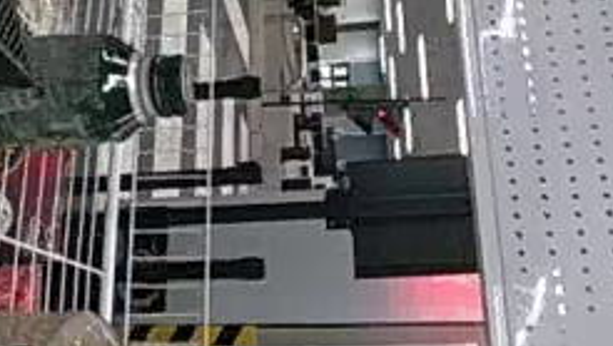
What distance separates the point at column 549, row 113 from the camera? In this image, the depth of the point at column 549, row 113 is roughly 1.7ft.
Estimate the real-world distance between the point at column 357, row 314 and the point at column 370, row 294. The distance separating the point at column 357, row 314 and the point at column 370, row 294 is roughly 0.3ft.
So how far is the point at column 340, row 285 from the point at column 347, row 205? distance from the point at column 340, row 285 to the point at column 347, row 205 is roughly 2.6ft
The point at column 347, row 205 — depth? Seen from the camera, the point at column 347, row 205 lies at a depth of 4.7ft.
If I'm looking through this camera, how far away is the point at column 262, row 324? The point at column 262, row 324 has a depth from the camera of 6.9ft.
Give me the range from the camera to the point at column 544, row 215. From the viewpoint of this photo, the point at column 544, row 215 is 1.6ft away.
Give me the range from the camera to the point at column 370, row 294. Along the camera's viewing axis, the point at column 370, row 294 is 6.9ft out.
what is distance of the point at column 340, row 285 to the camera The distance from the camera to the point at column 340, row 285 is 7.0ft.
